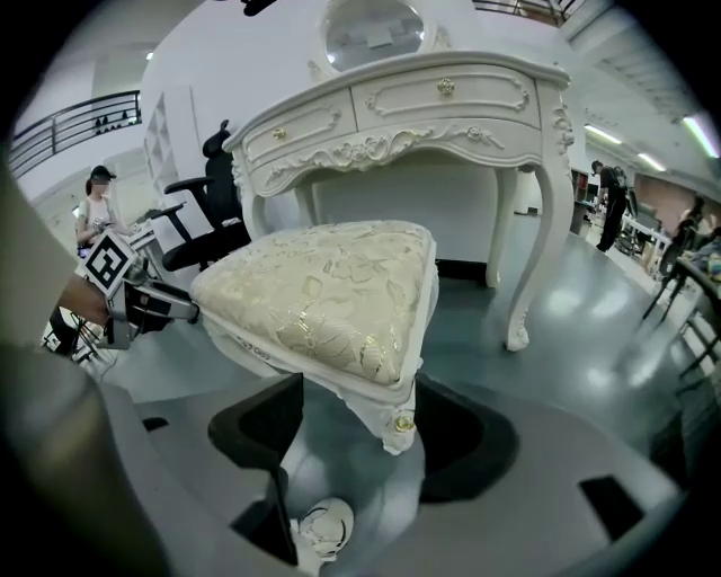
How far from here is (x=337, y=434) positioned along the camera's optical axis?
34.9 cm

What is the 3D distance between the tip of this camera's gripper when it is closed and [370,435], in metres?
0.367

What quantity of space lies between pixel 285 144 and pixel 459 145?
1.375 ft

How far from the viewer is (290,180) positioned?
1.344 ft

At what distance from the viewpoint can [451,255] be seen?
2.561 ft

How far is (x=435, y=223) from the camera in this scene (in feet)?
2.374

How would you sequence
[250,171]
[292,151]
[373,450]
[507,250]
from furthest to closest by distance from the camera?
[507,250] > [250,171] > [292,151] > [373,450]

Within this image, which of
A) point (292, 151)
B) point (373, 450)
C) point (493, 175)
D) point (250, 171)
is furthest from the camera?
point (493, 175)

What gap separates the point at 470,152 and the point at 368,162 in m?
0.218

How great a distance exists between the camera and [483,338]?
0.514 m

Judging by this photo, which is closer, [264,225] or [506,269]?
[264,225]

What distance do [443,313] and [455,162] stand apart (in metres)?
0.590

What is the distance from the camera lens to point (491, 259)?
2.114 feet

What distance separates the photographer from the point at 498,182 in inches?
18.89

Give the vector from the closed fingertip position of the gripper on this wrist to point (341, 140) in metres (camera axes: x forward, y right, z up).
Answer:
(0.214, -0.035, 0.414)

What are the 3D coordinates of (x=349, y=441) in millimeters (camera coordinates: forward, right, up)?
(333, -24, -354)

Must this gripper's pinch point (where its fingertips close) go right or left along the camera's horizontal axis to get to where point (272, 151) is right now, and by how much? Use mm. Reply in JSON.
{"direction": "left", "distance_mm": 236}

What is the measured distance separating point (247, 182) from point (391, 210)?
61.6cm

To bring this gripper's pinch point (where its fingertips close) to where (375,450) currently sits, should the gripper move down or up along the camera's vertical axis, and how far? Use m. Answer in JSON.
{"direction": "down", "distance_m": 0.304}

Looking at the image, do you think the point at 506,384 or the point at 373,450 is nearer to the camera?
the point at 373,450

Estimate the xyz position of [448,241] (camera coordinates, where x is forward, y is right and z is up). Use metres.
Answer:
(0.746, 0.429, 0.249)

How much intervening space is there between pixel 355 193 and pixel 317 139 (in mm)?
458

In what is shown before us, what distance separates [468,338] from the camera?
53.0 centimetres

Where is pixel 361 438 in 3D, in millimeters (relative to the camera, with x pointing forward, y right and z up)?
(333, 3, -346)

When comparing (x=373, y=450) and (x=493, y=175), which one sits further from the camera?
(x=493, y=175)

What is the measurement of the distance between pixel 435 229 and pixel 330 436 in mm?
879

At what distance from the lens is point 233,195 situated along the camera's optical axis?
777 millimetres
